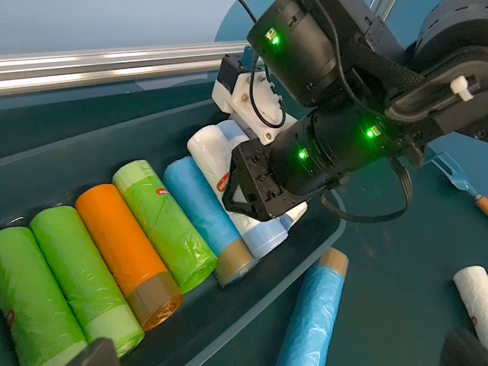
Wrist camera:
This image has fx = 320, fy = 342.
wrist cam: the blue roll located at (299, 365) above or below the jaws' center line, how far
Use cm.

20.7 down

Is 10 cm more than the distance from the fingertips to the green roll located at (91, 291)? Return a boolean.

False

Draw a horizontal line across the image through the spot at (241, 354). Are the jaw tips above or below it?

Above

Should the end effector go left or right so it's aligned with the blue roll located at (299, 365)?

right

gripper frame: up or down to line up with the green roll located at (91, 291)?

down

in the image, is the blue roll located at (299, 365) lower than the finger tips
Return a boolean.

True

